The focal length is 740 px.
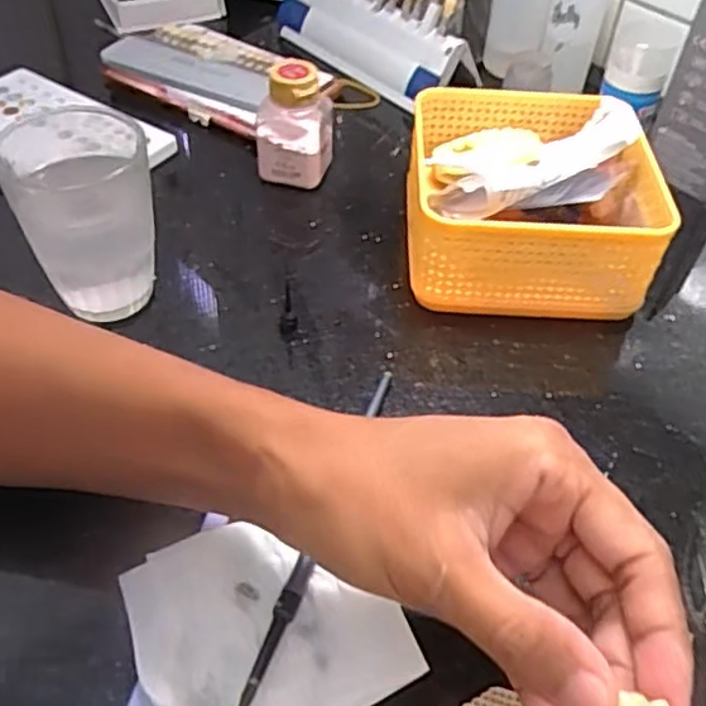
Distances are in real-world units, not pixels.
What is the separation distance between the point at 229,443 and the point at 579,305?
232mm

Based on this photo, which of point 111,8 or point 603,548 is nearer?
point 603,548

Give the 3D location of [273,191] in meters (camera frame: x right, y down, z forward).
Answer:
(-0.052, -0.106, 0.478)

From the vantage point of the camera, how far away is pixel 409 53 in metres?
0.541

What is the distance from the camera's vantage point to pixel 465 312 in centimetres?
40.3

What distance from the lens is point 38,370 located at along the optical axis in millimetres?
263

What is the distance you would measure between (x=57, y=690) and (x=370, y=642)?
11.4 cm

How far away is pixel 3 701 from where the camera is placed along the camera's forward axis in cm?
27.0

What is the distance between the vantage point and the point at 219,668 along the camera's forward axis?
278 mm

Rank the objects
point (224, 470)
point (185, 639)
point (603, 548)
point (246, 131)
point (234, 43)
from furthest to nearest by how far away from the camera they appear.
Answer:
point (234, 43) > point (246, 131) > point (185, 639) > point (224, 470) > point (603, 548)

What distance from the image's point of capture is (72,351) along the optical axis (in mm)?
266

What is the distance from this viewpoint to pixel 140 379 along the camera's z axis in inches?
10.13

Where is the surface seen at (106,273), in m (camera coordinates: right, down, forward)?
(-0.121, -0.039, 0.363)

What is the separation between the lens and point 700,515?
1.075 ft

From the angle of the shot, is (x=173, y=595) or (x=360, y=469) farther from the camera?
(x=173, y=595)

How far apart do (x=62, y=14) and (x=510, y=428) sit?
3.963 ft

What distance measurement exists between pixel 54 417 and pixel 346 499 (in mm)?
115

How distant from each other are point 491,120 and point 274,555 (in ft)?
0.970

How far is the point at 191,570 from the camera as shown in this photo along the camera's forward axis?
0.963 feet

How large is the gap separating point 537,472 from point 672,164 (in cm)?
35.3

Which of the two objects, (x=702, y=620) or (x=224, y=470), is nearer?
(x=224, y=470)

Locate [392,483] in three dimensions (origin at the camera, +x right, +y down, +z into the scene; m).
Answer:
(0.012, 0.038, 0.219)

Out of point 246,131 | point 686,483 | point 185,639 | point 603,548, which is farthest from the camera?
point 246,131
